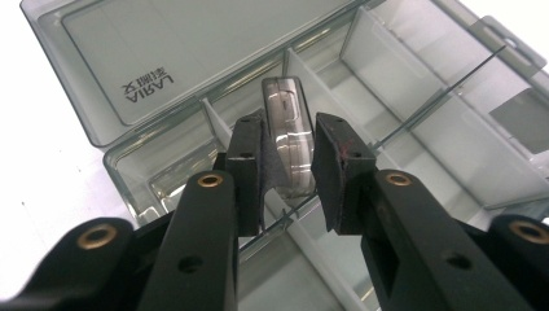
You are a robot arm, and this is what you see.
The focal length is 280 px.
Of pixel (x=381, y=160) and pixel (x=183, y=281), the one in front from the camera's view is pixel (x=183, y=281).
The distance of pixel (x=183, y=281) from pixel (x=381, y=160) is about twenty-three centimetres.
